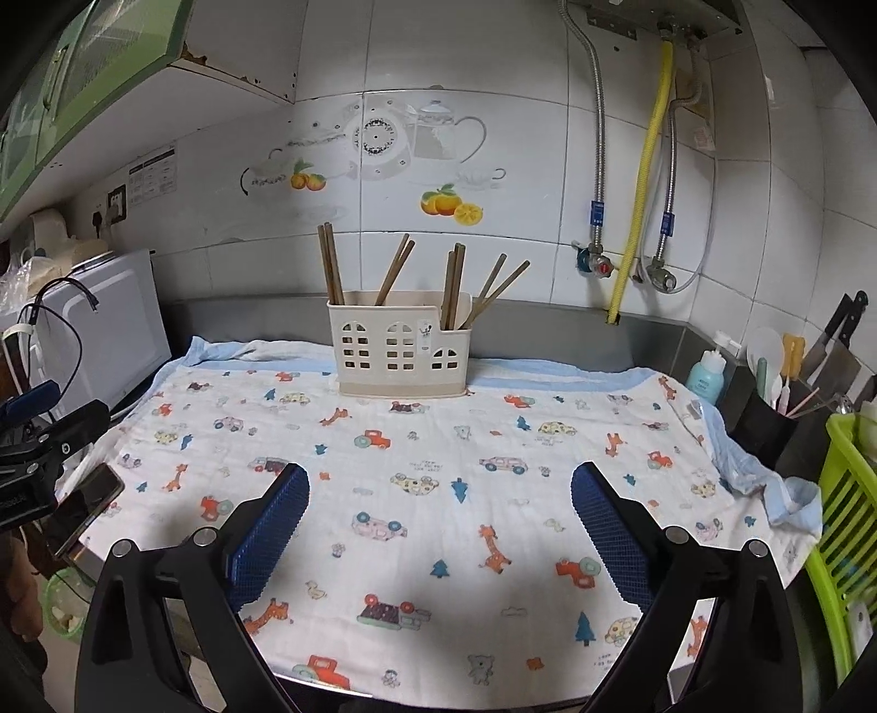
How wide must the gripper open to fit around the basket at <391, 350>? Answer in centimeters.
The basket at <391, 350>: about 19.0 centimeters.
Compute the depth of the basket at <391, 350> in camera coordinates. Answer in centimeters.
Its depth is about 45.8 centimeters.
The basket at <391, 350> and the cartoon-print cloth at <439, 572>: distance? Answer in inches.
That's roughly 11.5 inches.
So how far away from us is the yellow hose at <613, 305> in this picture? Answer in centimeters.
Looks like 54.6 centimeters.
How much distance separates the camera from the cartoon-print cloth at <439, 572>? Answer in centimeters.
26.0 centimeters.
